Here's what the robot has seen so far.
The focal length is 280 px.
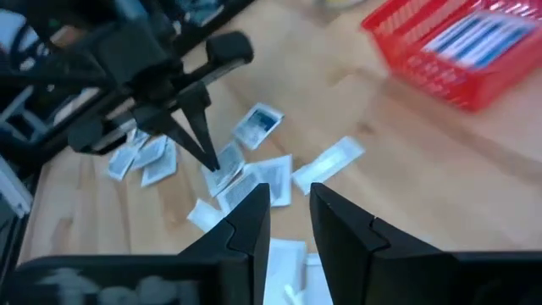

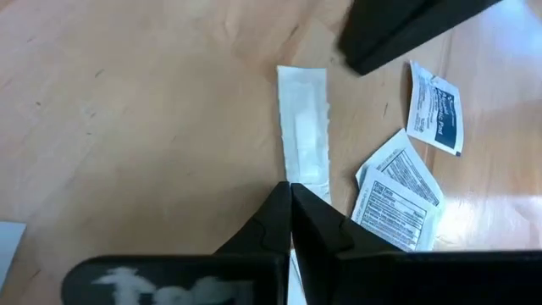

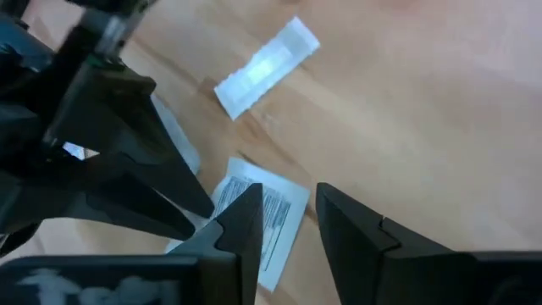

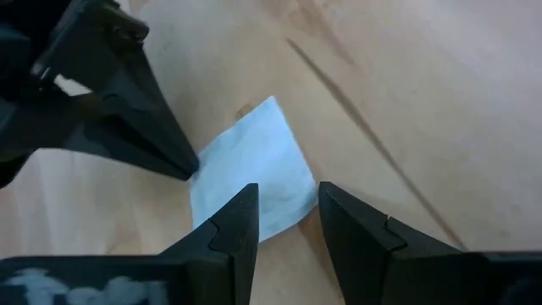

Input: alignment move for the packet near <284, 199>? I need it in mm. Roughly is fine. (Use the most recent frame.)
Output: Left: 5 mm / down: 2 mm.
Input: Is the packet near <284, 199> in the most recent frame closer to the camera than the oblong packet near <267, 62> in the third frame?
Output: Yes.
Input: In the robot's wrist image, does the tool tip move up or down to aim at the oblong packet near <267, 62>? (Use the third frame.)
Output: Up.
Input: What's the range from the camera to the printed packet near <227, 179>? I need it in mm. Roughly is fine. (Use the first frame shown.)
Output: Roughly 278 mm.
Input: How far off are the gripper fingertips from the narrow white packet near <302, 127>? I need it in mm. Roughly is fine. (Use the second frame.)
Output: Roughly 31 mm.
